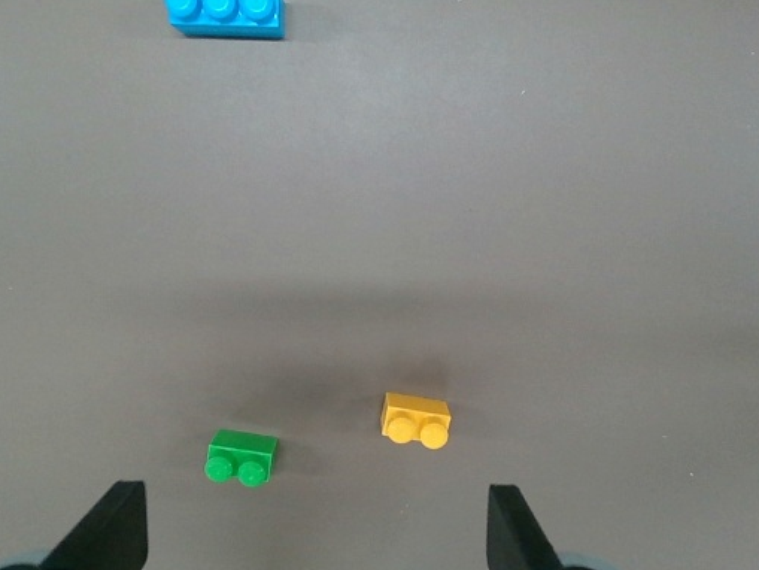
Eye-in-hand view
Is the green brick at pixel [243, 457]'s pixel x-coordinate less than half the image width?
Yes.
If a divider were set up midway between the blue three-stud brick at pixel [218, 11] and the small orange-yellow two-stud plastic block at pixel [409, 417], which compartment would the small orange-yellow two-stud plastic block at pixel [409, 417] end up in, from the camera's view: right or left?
Right.
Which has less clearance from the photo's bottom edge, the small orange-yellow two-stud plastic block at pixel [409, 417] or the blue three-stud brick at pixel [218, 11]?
The small orange-yellow two-stud plastic block.
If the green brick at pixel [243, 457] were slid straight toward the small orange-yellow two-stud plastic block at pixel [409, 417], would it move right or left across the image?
Right.
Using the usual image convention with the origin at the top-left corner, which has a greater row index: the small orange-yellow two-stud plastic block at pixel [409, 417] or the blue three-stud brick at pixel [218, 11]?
The small orange-yellow two-stud plastic block.
